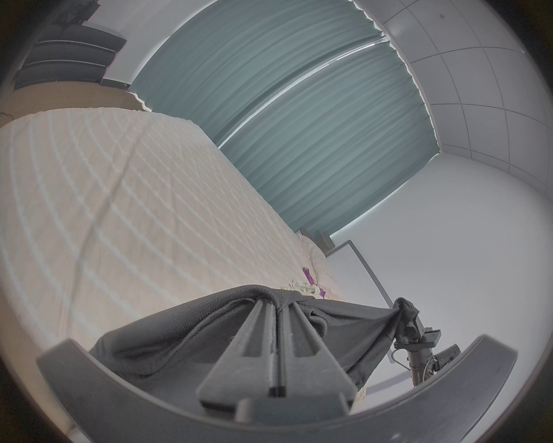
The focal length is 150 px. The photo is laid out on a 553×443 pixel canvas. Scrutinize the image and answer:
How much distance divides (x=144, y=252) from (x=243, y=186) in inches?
37.18

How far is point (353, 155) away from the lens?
5.055 ft

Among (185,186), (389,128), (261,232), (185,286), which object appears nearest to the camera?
(185,286)

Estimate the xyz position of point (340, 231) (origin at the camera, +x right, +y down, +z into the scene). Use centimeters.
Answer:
(88.9, 14.1, 196.6)

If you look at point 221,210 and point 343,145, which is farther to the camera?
point 343,145

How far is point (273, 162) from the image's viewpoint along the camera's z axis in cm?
158.0

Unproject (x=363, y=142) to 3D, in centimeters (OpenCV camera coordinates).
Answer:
(102.5, -91.1, 146.4)

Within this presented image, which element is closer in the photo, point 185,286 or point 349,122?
point 185,286

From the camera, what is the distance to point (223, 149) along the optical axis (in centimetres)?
149.0

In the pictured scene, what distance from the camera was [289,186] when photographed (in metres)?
1.717

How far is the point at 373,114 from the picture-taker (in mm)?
1298

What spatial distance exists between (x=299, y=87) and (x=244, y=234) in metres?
1.555

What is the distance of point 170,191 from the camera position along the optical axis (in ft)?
1.504

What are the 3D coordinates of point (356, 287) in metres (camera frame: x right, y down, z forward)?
(0.755, 0.621, 1.222)

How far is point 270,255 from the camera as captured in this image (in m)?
0.817

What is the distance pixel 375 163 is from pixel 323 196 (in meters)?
0.791

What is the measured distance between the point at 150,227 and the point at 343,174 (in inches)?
72.54

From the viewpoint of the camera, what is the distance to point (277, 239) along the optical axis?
3.456 feet

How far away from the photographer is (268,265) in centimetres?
73.4

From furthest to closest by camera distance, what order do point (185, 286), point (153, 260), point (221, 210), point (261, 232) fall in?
1. point (261, 232)
2. point (221, 210)
3. point (185, 286)
4. point (153, 260)

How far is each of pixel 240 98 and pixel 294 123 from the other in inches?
24.40

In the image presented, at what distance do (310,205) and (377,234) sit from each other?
869 millimetres

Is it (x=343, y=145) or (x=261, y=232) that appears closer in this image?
(x=261, y=232)
